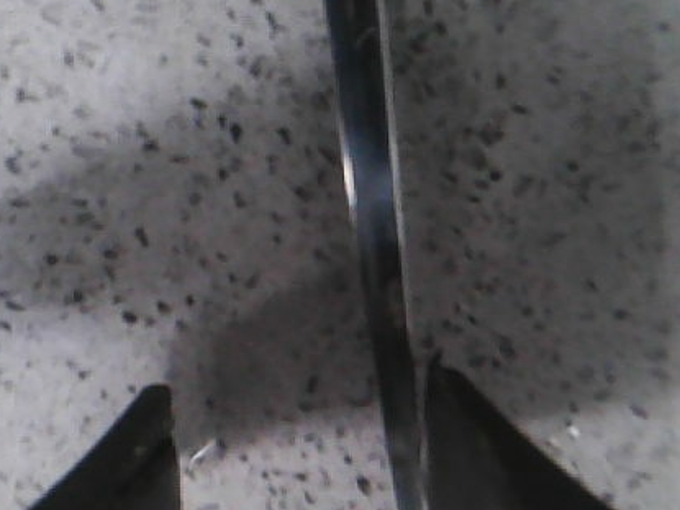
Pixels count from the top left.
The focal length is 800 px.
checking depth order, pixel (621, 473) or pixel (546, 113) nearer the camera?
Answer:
pixel (546, 113)
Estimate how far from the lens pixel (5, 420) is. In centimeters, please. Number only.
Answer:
12.8
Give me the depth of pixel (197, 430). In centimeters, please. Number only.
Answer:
13.2
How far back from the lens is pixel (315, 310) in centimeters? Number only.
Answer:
12.7
